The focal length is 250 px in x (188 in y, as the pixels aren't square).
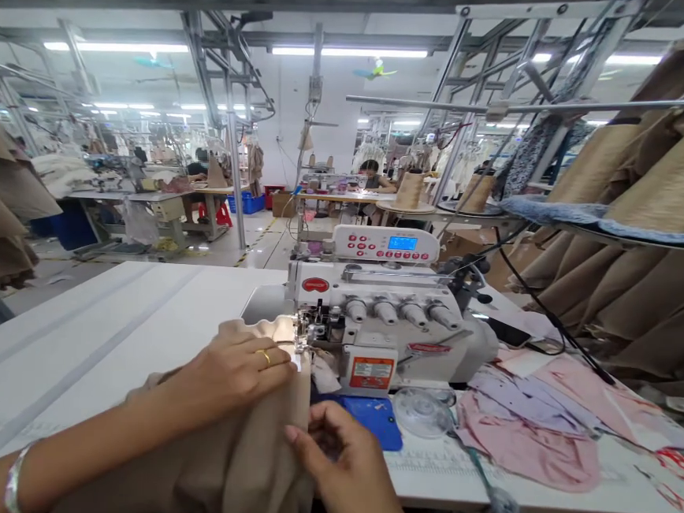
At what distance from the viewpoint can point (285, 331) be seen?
0.337m

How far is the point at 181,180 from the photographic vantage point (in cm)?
189.0

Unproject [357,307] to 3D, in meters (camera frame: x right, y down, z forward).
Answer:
(0.015, 0.077, 0.290)

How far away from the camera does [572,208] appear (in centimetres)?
39.7

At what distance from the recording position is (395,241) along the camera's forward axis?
374mm

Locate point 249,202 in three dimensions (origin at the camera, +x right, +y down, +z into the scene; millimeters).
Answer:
(-1681, -1298, 4215)

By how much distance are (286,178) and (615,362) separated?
14.028 feet

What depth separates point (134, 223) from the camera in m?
1.766

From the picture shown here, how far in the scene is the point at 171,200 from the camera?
1876 mm

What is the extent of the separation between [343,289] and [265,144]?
182.40 inches

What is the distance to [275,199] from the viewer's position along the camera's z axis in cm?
420.5

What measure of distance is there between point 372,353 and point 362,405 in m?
0.106

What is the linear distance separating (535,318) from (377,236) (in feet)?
1.631

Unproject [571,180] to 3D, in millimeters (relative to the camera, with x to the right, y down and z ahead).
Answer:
(364, -165, 444)

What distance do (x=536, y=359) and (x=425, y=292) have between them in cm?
31.3

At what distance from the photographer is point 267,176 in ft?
14.148

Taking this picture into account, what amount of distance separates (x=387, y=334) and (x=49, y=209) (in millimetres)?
1122

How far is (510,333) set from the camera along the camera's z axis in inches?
38.07
